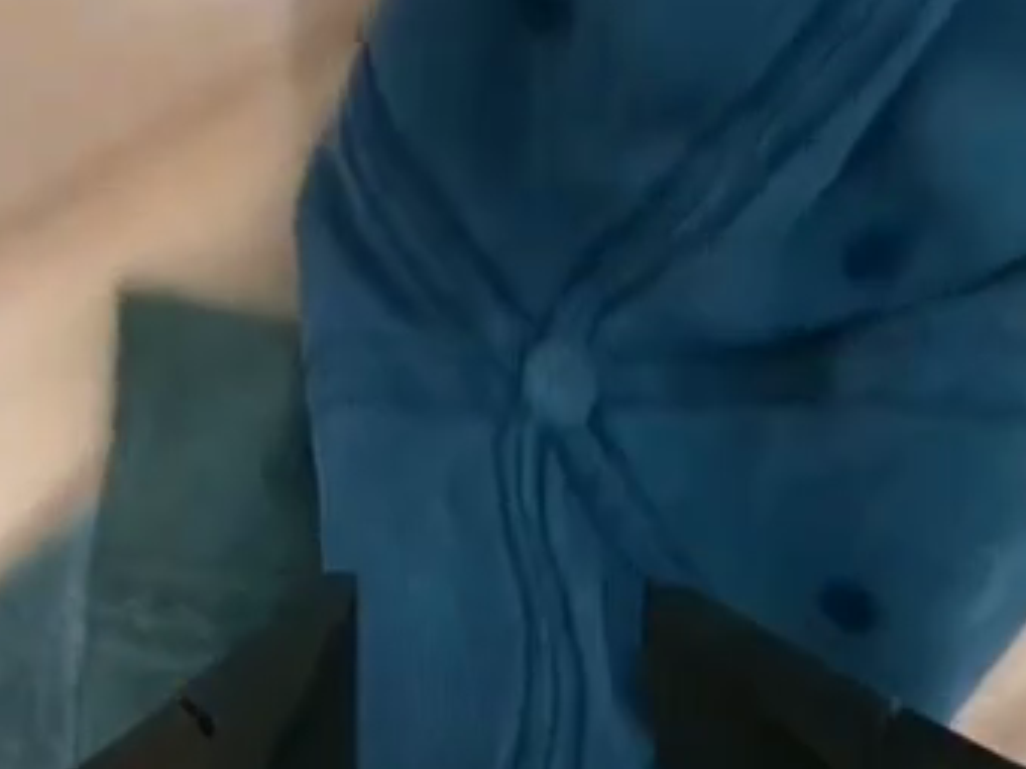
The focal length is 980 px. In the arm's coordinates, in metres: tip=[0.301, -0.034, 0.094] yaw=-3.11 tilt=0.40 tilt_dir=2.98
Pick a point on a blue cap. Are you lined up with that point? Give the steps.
Blue cap: at (721, 292)
Spot straight below the gripper: (339, 419)
Offset right in the picture ≈ 0.055 m
Offset up in the picture ≈ 0.022 m
Picture right, in the arm's axes = (cos(yaw), sin(yaw)) = (cos(-3.11), sin(-3.11)) = (-1.000, -0.032)
Picture up, in the arm's axes = (-sin(yaw), cos(yaw)) = (0.032, -1.000)
Move = offset right × picture right + offset up × picture up = 0.055 × (-1.000, -0.032) + 0.022 × (0.032, -1.000) = (-0.054, -0.024) m
Goal = tip + move = (0.301, -0.034) + (-0.054, -0.024) = (0.247, -0.058) m
Length of the move = √((-0.054)² + (-0.024)²) = 0.059 m
Lined up (within 0.02 m)? 0.059 ≥ 0.02, so no
